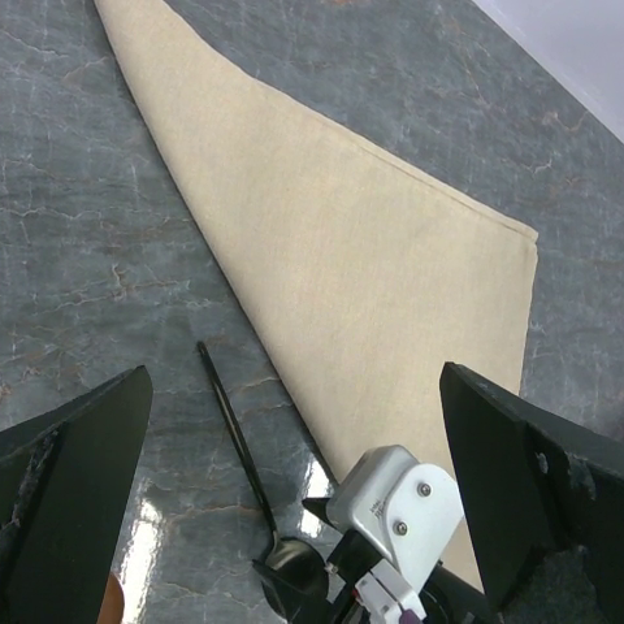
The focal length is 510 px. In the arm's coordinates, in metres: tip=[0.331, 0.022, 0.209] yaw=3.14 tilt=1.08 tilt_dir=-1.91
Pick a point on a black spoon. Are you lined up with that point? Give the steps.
Black spoon: pixel (290, 558)
Spot straight below the gripper: (130, 371)
Error right in the picture ~ 0.113 m
Error up in the picture ~ -0.134 m
Picture right, in the arm's axes = (cos(yaw), sin(yaw)) = (cos(3.14), sin(3.14)) = (-1.000, 0.002)
Picture up, in the arm's axes = (-sin(yaw), cos(yaw)) = (-0.002, -1.000)
Move = error right * picture right + error up * picture up = 0.113 * (-1.000, 0.002) + (-0.134) * (-0.002, -1.000) = (-0.113, 0.134) m
New position = tip + move = (0.331, 0.022) + (-0.113, 0.134) = (0.218, 0.156) m
Distance to move = sqrt((-0.113)**2 + 0.134**2) = 0.175 m
Lined up (within 0.02 m)? 0.175 >= 0.02, so no
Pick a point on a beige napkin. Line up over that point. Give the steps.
Beige napkin: pixel (372, 276)
Spot straight below the gripper: (130, 371)
Error right in the picture ~ 0.195 m
Error up in the picture ~ 0.077 m
Picture right, in the arm's axes = (cos(yaw), sin(yaw)) = (cos(3.14), sin(3.14)) = (-1.000, 0.002)
Picture up, in the arm's axes = (-sin(yaw), cos(yaw)) = (-0.002, -1.000)
Move = error right * picture right + error up * picture up = 0.195 * (-1.000, 0.002) + 0.077 * (-0.002, -1.000) = (-0.195, -0.077) m
New position = tip + move = (0.331, 0.022) + (-0.195, -0.077) = (0.136, -0.055) m
Distance to move = sqrt((-0.195)**2 + (-0.077)**2) = 0.210 m
Lined up already (within 0.02 m)? 0.210 >= 0.02, so no
